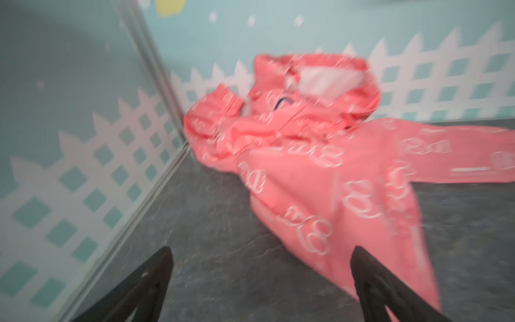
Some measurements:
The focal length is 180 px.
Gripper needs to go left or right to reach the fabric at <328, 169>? Right.
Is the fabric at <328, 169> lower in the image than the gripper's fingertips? No.
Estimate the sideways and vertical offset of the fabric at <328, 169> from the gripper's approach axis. 0.086 meters to the right, then 0.026 meters down.
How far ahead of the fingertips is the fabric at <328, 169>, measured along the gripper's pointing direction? 0.130 meters.
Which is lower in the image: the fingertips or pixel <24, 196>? The fingertips.
